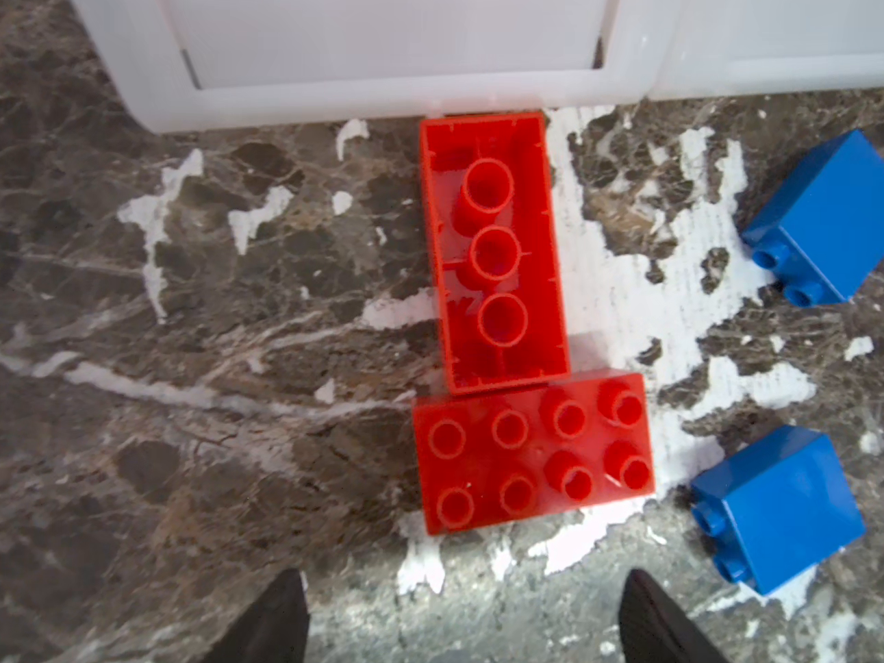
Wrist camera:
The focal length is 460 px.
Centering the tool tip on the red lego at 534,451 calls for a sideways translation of 2 cm to the right.
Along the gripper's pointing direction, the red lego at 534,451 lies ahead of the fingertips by 4 cm.
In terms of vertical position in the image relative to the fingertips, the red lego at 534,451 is further up.
